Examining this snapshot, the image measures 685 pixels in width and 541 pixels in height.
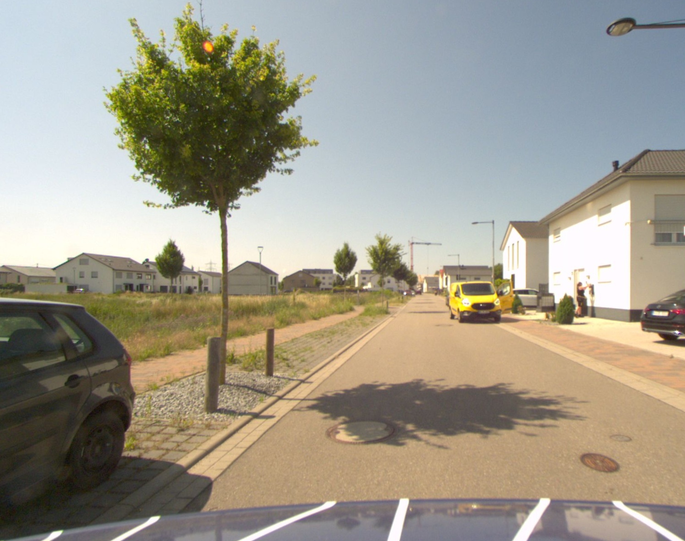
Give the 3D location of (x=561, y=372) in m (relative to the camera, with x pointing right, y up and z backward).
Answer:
(4.31, -2.00, -7.47)

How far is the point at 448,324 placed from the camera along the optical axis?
766 inches

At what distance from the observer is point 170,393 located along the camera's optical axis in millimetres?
6869

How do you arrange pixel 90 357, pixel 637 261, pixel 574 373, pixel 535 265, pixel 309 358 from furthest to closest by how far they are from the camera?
1. pixel 535 265
2. pixel 637 261
3. pixel 309 358
4. pixel 574 373
5. pixel 90 357

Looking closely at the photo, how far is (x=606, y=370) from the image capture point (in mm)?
7277

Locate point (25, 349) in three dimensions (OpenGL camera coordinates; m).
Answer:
(-2.04, -0.54, -3.08)

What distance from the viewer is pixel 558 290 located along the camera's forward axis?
2350 centimetres

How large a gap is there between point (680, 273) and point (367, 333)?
1251cm

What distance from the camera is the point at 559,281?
2361 cm

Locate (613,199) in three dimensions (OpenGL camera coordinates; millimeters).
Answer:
(11798, 3066, -16613)

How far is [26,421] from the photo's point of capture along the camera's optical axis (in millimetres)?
2853

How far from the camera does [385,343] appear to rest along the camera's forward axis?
42.6 ft

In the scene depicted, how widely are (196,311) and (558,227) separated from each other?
24.7m

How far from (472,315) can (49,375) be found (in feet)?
55.7

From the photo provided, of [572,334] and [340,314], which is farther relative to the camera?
[340,314]

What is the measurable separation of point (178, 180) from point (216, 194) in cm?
64

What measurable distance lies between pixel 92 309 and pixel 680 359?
101 feet

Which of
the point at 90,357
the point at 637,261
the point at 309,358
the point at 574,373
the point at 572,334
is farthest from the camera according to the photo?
the point at 637,261

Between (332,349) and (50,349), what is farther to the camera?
(332,349)

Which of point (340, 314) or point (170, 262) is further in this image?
point (170, 262)

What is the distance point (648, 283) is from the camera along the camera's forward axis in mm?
14682

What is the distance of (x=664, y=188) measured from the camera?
1473cm

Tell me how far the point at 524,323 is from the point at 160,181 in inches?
655
